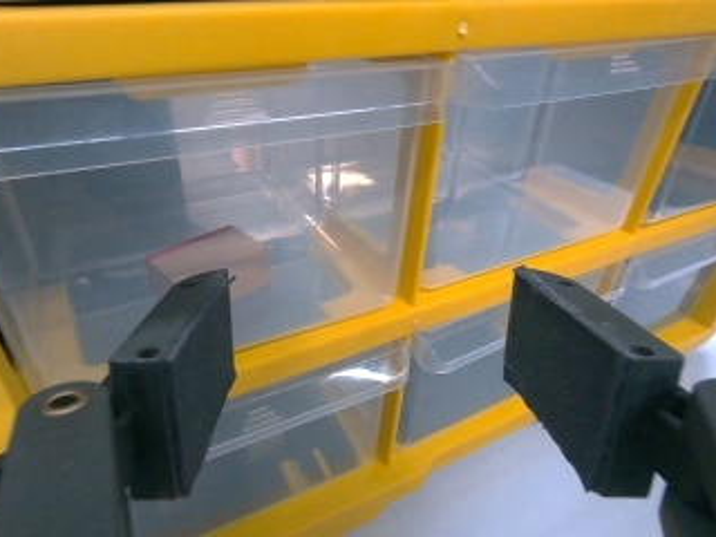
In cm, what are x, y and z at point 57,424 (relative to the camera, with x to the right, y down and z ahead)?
(-3.9, 2.0, 6.0)

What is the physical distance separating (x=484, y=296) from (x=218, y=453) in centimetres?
11.1

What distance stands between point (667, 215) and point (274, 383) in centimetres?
20.2

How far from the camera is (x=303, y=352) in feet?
0.508

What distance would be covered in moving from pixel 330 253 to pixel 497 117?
0.066 meters

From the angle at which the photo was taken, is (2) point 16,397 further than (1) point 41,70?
Yes

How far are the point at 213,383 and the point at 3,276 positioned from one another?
5.6 centimetres

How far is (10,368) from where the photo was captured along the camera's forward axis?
111mm

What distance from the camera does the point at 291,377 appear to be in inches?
6.26

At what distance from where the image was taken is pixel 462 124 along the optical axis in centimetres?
14.4

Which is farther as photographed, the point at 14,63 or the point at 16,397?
the point at 16,397

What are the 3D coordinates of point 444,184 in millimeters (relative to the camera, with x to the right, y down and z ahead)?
(27, -27, 155)

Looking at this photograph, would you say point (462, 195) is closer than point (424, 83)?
No

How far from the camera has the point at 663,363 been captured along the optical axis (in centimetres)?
7.3

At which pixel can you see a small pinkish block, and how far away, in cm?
(204, 258), 11.8 cm

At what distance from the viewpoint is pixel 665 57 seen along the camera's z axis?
16.5cm

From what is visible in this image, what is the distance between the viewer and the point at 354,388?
172mm

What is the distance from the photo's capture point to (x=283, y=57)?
101 mm
